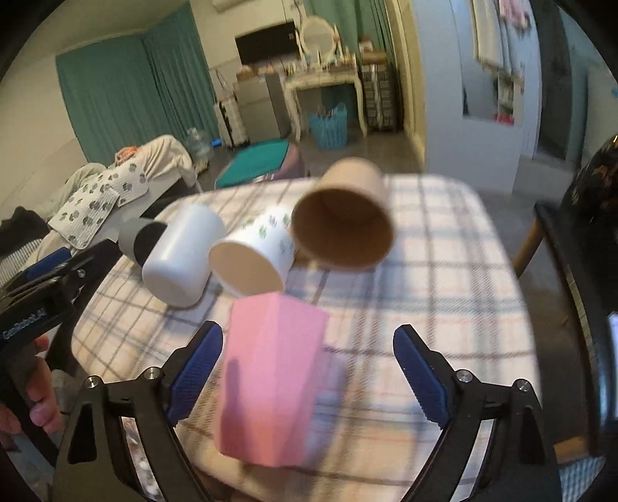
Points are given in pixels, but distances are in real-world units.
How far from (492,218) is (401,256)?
1.142 metres

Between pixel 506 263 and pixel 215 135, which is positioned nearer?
pixel 506 263

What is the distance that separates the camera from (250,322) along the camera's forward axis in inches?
4.73

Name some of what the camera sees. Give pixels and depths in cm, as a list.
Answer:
- white cup [180,258]: 19.8 cm
- pink faceted cup [270,378]: 10.3 cm

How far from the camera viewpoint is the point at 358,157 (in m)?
1.700

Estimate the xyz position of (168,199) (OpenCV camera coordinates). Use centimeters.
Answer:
(-117.1, -50.1, 169.4)

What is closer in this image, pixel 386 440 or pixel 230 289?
pixel 386 440

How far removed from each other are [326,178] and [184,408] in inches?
7.52

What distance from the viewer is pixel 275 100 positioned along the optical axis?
85.60 inches

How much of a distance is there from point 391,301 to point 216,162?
2730 millimetres

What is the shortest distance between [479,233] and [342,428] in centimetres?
23.5

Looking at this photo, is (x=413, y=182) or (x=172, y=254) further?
(x=413, y=182)

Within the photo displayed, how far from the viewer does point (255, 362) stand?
107 mm

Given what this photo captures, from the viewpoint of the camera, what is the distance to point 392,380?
0.459 feet

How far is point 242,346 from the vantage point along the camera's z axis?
114 mm

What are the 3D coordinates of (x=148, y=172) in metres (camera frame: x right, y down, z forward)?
(-1.037, -0.561, 1.204)

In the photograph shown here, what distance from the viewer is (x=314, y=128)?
178.8 centimetres

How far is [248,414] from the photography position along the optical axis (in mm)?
95
